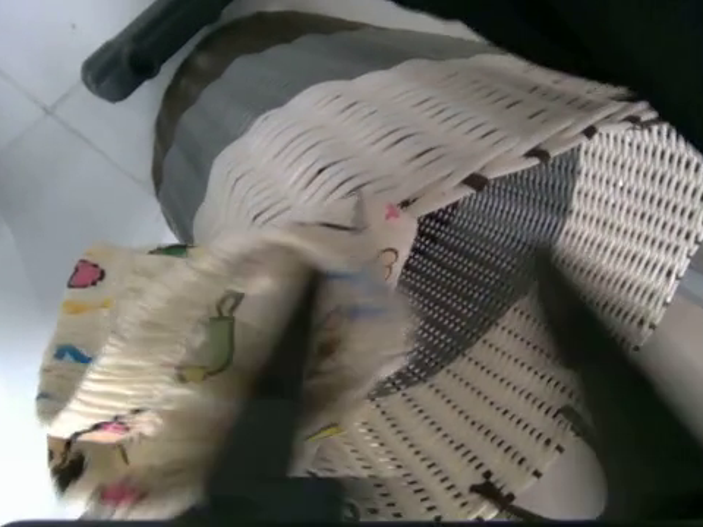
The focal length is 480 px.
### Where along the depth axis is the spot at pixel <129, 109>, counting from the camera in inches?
Approximately 19.9in

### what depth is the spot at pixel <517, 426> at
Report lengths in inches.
Approximately 16.7in

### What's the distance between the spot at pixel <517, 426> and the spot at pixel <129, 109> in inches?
Approximately 19.5in

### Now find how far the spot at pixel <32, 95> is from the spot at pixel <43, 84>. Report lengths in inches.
Approximately 0.6in

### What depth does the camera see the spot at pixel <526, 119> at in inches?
Approximately 7.7in

